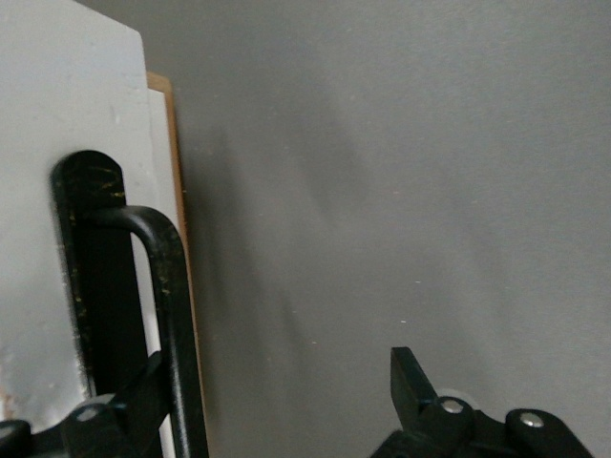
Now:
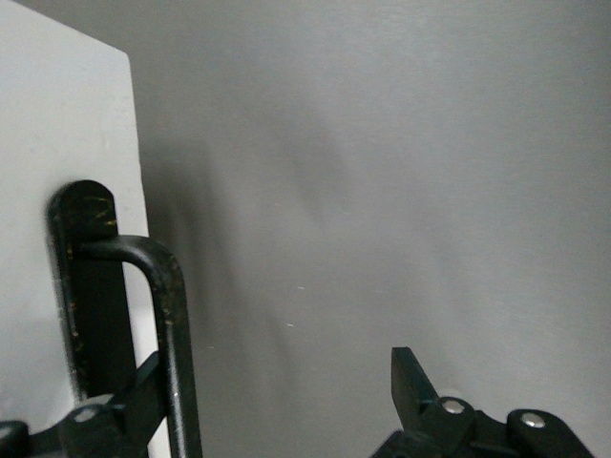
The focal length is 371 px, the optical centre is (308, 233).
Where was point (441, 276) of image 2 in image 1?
[589, 274]
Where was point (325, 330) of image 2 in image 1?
[444, 330]
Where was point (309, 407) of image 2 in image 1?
hidden
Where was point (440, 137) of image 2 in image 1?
[598, 117]
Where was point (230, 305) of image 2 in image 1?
[339, 300]
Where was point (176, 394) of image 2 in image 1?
moved
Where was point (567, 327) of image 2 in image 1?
out of view
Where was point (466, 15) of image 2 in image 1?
out of view
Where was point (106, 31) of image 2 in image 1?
[221, 16]
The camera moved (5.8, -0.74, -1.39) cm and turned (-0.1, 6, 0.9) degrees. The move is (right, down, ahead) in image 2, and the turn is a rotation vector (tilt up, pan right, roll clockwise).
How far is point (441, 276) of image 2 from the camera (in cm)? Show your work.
Same point in image 1: (589, 274)
Lens distortion: small
Without the rotation = (589, 274) rotated by (0.1, -6, -0.9) degrees = (533, 267)
Disparity in x = 533 − 441 = 92 px
Pixels from centre = 533 − 308 = 225 px
Depth = (focal length × move right − pixels from centre × move ahead) / disparity = (371 × 5.8 − 225 × (-1.39)) / 92 = (2151.8 − (-312.75)) / 92 = 2464.55 / 92 = 26.8 cm
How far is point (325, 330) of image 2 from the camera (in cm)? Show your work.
Same point in image 1: (444, 330)
Lens distortion: small
Without the rotation = (444, 330) rotated by (0.1, -6, -0.9) degrees = (403, 324)
Disparity in x = 403 − 325 = 78 px
Pixels from centre = 403 − 308 = 95 px
Depth = (focal length × move right − pixels from centre × move ahead) / disparity = (371 × 5.8 − 95 × (-1.39)) / 78 = (2151.8 − (-132.05)) / 78 = 2283.85 / 78 = 29.3 cm
